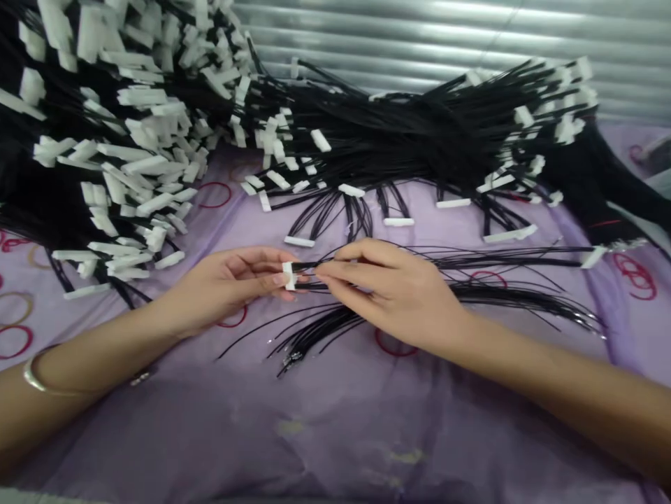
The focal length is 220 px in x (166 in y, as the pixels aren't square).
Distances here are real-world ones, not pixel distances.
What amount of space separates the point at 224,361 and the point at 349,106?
15.42 inches

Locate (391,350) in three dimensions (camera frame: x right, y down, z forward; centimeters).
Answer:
(4.9, 11.9, 20.9)

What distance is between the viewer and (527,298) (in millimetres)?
252

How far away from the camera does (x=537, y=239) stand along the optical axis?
0.283m

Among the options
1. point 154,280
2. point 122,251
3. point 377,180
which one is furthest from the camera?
point 377,180

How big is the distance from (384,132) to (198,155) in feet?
0.700

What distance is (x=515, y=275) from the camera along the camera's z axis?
262 mm

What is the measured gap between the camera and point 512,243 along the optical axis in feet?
0.908

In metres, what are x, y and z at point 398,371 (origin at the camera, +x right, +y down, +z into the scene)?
(0.054, 0.139, 0.203)

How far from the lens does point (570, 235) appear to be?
28.8 cm

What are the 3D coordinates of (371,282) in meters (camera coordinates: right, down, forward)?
(0.023, 0.027, 0.149)

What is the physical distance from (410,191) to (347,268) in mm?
186

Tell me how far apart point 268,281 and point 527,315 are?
0.255 m

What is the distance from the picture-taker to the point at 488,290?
0.804ft

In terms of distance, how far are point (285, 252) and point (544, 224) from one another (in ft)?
1.003

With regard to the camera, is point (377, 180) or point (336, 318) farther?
point (377, 180)

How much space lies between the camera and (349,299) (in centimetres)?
16.8

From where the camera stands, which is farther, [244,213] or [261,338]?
[244,213]

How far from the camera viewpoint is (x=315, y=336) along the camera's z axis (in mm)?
202

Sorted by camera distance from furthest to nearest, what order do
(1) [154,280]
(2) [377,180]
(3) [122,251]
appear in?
(2) [377,180] > (1) [154,280] > (3) [122,251]

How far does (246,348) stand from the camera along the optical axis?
0.188 m

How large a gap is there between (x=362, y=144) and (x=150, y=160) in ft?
0.707
